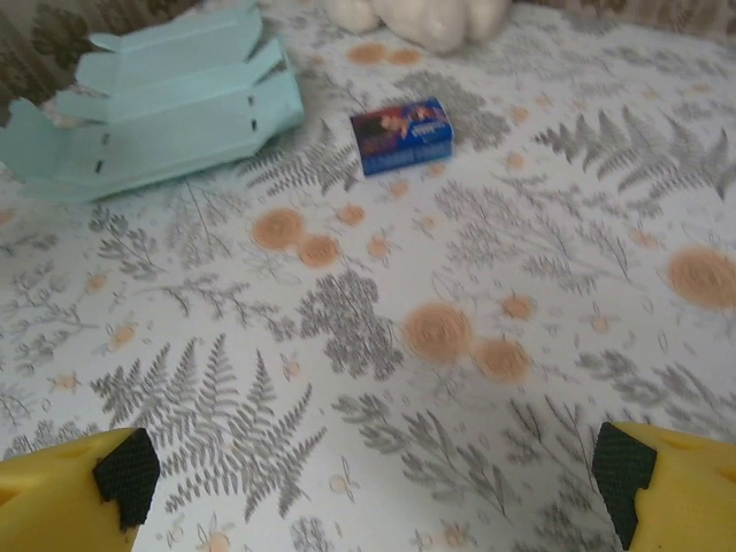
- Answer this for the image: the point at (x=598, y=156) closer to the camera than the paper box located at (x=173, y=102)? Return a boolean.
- True
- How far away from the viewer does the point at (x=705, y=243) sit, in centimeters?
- Somewhere near 29.3 cm.
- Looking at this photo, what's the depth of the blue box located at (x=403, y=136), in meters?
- 0.343 m from the camera.
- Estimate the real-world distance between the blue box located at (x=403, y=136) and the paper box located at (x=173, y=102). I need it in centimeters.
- Roughly 26.1 cm in a straight line.
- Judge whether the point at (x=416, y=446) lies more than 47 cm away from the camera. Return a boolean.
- False
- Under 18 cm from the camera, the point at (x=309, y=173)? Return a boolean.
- False
